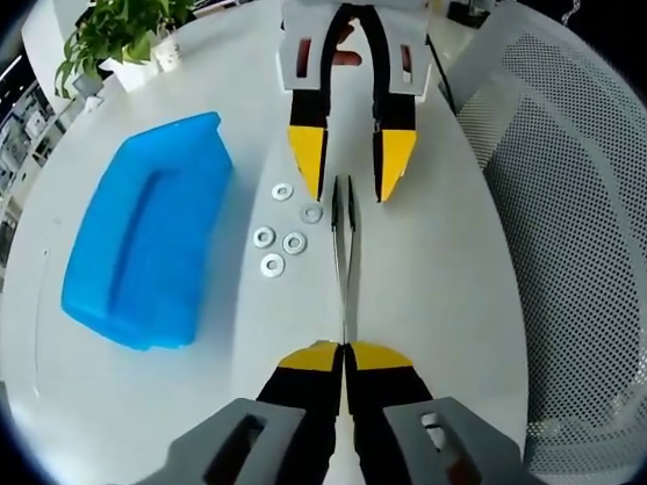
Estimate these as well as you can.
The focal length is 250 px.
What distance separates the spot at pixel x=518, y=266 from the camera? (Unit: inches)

About 6.3 inches.

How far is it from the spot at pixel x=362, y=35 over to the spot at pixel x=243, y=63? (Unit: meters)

About 0.230 meters.

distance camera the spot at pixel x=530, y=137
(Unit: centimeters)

About 15.7 centimeters.

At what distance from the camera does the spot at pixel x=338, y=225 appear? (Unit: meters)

About 0.163 meters.

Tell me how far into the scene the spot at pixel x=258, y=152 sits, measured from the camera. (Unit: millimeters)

About 202 millimeters.

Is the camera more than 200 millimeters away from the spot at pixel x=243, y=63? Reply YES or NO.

YES.

